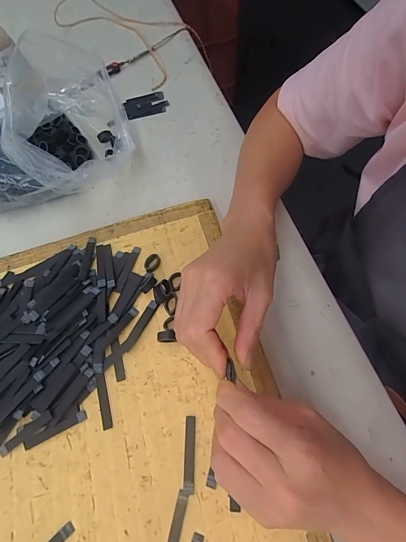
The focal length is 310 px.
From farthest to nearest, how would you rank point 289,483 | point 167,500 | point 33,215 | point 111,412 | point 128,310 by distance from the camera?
1. point 33,215
2. point 128,310
3. point 111,412
4. point 167,500
5. point 289,483

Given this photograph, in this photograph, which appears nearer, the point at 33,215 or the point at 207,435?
the point at 207,435

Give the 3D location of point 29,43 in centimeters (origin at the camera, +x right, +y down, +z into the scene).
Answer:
(-18.8, -24.6, 33.5)

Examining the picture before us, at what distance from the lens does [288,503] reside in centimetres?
18.3

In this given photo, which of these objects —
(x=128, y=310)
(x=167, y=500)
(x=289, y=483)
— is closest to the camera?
(x=289, y=483)

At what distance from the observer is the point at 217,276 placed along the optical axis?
0.229 m

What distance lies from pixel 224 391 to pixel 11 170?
354 millimetres

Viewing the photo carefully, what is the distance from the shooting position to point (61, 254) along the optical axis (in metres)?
0.373

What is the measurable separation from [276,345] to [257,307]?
0.096 m

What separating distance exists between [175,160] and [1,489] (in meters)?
0.417

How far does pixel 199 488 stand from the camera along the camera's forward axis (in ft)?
0.884

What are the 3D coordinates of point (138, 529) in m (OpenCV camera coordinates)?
(-0.054, 0.218, 0.261)

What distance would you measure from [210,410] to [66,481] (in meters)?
0.144

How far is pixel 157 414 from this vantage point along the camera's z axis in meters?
0.297

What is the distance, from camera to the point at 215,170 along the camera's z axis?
16.97 inches

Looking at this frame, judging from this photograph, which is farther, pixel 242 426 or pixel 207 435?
pixel 207 435

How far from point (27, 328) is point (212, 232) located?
230 millimetres

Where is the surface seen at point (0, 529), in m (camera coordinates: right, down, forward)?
(-0.176, 0.224, 0.269)

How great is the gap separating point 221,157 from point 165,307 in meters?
0.236

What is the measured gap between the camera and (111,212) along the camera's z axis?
0.413 meters

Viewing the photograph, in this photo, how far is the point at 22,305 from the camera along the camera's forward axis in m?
0.341

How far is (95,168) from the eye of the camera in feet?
1.224
